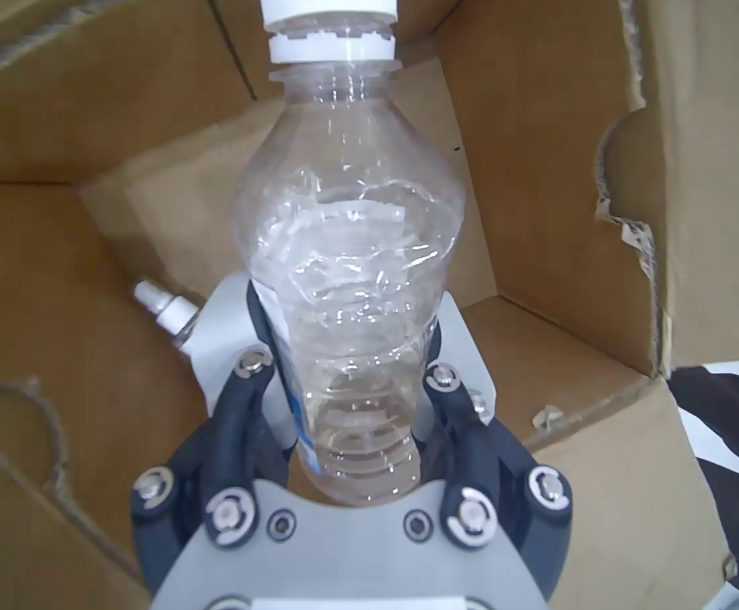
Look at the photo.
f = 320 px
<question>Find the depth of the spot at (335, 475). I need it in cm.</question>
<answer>Roughly 12.9 cm</answer>
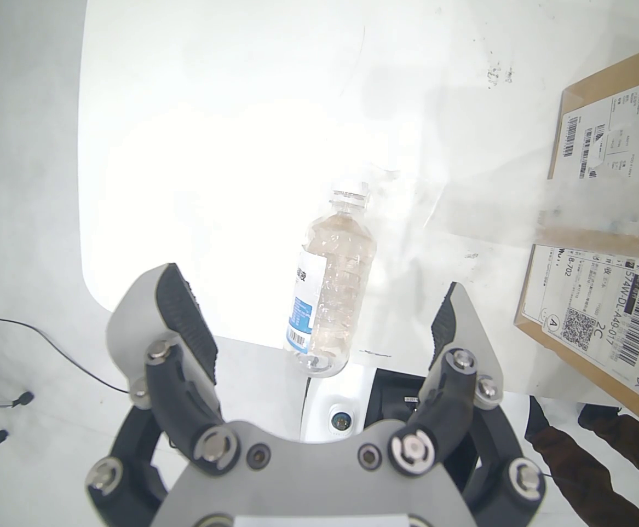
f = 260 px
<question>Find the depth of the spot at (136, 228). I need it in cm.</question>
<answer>Roughly 28.6 cm</answer>
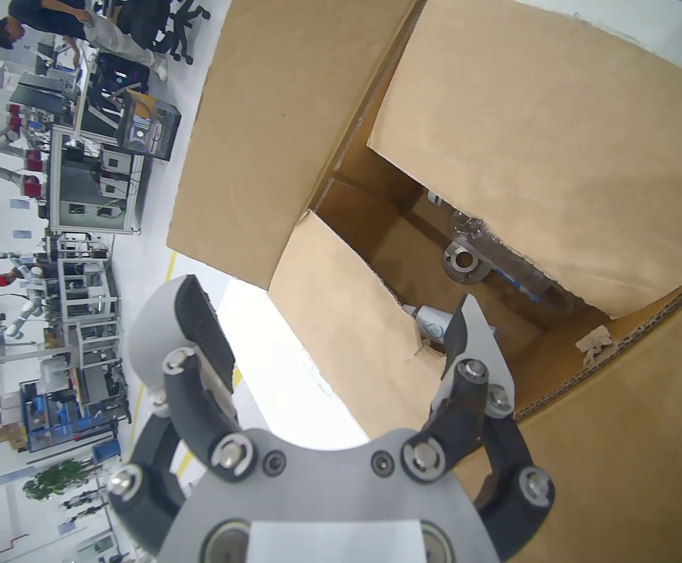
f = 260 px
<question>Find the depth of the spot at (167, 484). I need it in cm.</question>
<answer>Roughly 6.6 cm</answer>
